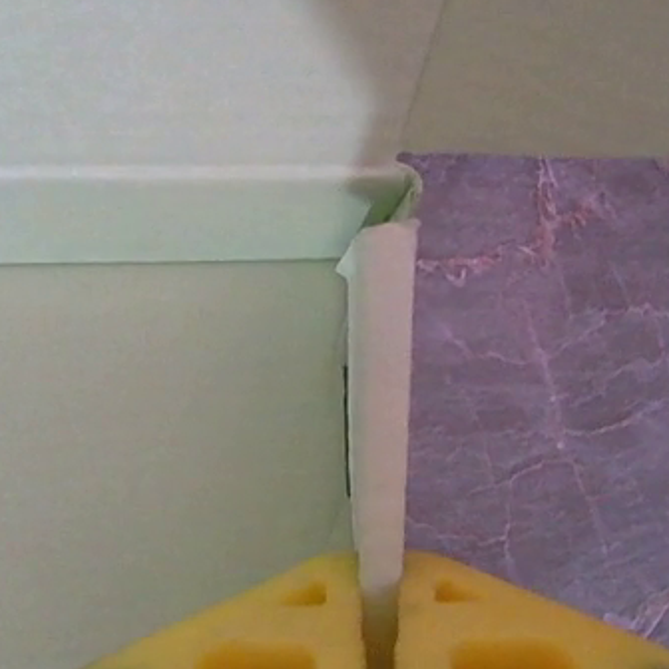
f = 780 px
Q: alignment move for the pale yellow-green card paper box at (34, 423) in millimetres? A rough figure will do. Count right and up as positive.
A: (-48, 10)
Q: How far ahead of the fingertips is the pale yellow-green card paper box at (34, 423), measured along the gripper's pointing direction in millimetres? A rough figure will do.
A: 20
